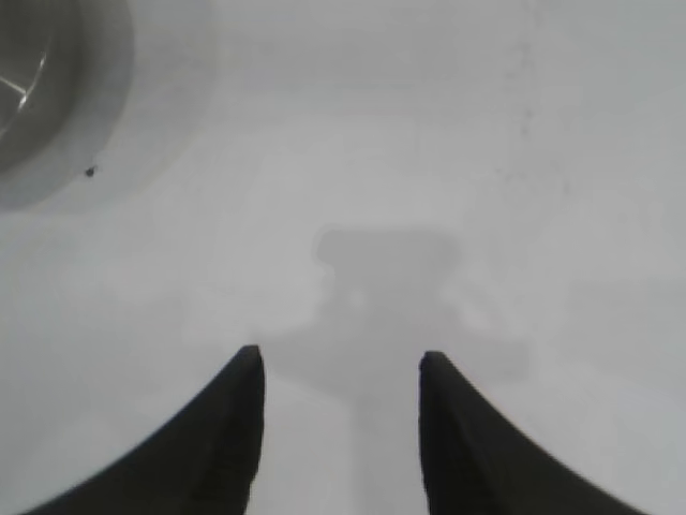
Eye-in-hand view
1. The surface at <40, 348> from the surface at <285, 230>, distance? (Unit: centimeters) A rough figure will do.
around 18 cm
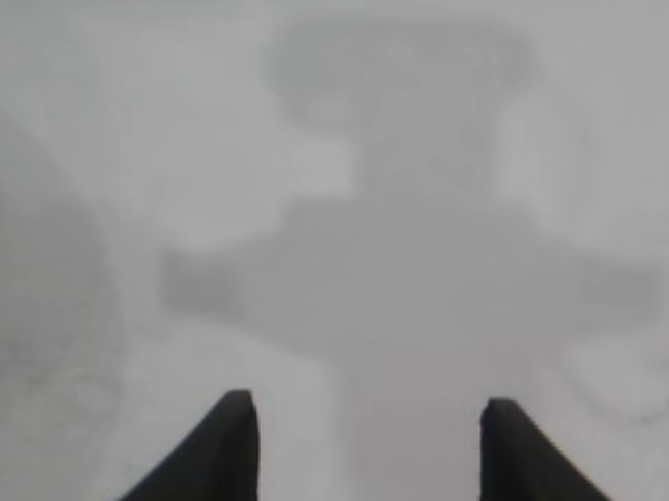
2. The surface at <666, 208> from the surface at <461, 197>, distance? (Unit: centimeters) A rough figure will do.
around 8 cm
